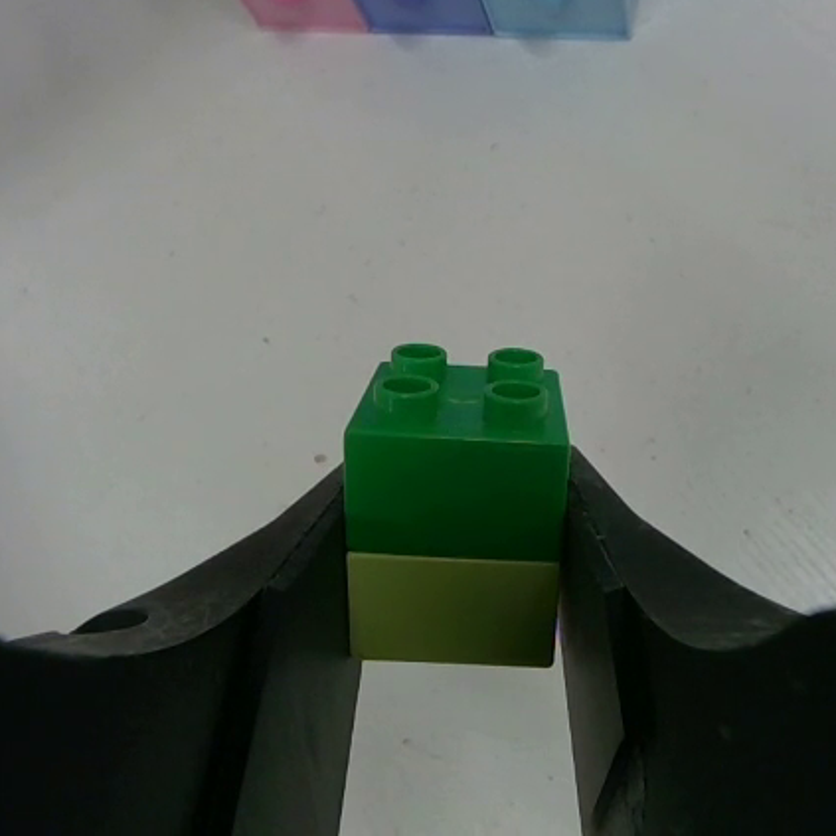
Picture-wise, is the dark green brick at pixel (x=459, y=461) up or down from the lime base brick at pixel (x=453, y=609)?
up
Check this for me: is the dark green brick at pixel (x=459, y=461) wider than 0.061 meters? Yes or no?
no
